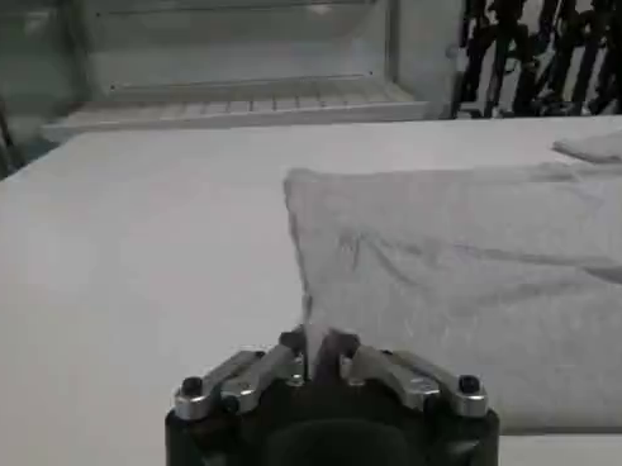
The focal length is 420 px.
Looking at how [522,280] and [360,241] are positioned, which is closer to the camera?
[522,280]

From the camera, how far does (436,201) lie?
40.3 centimetres

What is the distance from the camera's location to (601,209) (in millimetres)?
385

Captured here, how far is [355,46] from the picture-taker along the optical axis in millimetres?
1289

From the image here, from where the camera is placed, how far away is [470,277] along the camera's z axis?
289 mm

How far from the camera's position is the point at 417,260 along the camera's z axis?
31.1 centimetres

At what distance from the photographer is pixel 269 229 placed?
1.226 feet

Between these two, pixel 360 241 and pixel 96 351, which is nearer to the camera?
pixel 96 351

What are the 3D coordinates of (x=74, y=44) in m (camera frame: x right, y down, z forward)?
(-0.681, -0.540, 1.170)

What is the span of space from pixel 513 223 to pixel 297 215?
187 millimetres

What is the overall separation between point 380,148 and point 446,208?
19.5cm

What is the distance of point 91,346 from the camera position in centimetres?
24.8

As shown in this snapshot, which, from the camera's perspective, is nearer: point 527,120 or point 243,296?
point 243,296

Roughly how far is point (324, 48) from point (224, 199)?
101.2 centimetres

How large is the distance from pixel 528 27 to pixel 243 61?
2.558 ft

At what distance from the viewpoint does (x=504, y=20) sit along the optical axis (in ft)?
3.605

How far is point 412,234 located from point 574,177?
0.229 m

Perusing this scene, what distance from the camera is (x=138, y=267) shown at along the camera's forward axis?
323mm

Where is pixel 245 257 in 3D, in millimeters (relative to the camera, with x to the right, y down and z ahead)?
(-53, 20, 334)

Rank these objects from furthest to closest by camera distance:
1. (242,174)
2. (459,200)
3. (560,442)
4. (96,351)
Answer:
1. (242,174)
2. (459,200)
3. (96,351)
4. (560,442)

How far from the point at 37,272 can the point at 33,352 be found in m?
0.096

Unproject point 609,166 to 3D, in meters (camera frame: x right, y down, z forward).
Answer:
(0.335, -0.074, 0.482)

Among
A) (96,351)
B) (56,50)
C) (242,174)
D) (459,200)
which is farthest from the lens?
(56,50)
